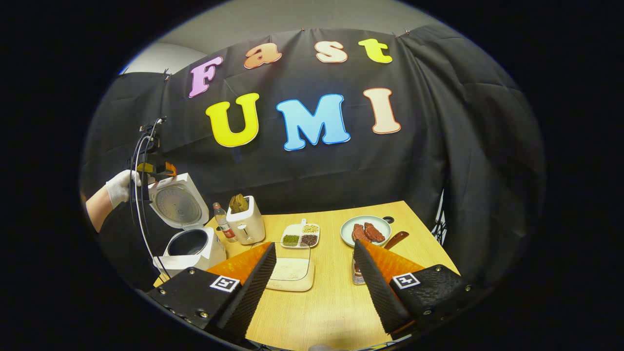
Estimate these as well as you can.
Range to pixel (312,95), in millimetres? around 696 millimetres
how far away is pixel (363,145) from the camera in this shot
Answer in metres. around 0.769 metres
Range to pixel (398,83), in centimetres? around 63.8 centimetres
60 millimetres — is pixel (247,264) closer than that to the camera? no
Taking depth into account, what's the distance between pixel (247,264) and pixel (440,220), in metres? around 1.150 metres
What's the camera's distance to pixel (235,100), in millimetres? around 681 millimetres
